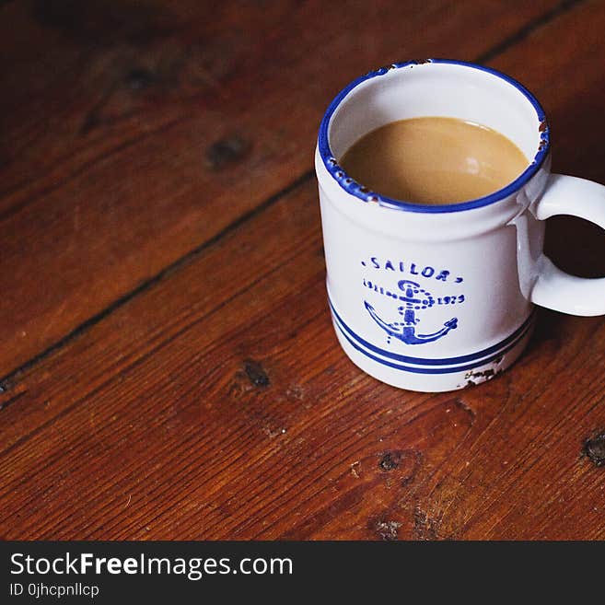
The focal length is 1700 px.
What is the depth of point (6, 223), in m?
0.745
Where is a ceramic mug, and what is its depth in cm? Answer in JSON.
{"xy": [456, 250], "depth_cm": 61.5}
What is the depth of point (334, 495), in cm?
66.0
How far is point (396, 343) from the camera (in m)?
0.662
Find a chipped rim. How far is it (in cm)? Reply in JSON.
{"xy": [421, 208], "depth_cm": 60.4}
